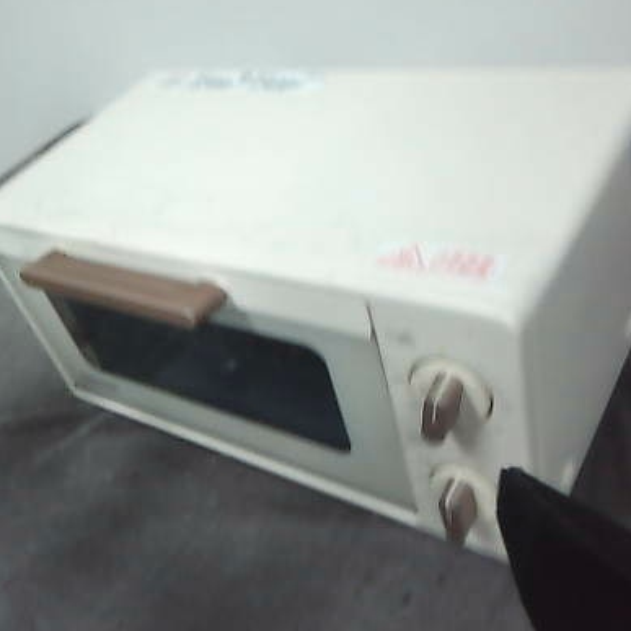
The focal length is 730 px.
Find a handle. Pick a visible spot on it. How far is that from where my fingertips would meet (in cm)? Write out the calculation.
Where the fingertips would meet: pixel (239, 493), depth: about 12.3 cm
Handle: pixel (160, 299), depth: about 37.2 cm
Ahead = object depth - fingertip depth = 37.2 - 12.3 = 24.9 cm
Right of the fingertips: about -3.8 cm
Down from the fingertips: about -3.9 cm
Straight-line distance = sqrt(ahead^2 + right^2 + down^2) = sqrt(24.9^2 + (-3.8)^2 + (-3.9)^2) = 25.5 cm
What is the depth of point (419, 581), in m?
0.42
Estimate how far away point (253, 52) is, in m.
0.85
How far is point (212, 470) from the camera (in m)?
0.53
